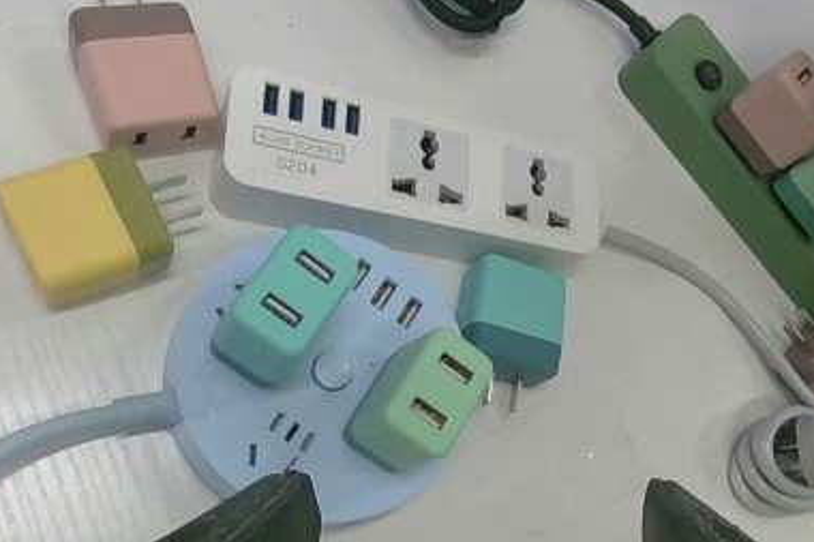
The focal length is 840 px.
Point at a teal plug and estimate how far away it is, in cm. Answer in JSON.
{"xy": [290, 298], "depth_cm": 25.0}
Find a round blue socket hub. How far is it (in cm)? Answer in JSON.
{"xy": [243, 431], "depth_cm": 28.1}
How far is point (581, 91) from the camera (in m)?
0.410
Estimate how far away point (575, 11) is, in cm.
41.8
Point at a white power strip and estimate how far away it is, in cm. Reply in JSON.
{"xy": [414, 181], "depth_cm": 32.7}
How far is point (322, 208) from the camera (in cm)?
31.2
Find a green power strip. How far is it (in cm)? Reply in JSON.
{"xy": [667, 80], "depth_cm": 40.0}
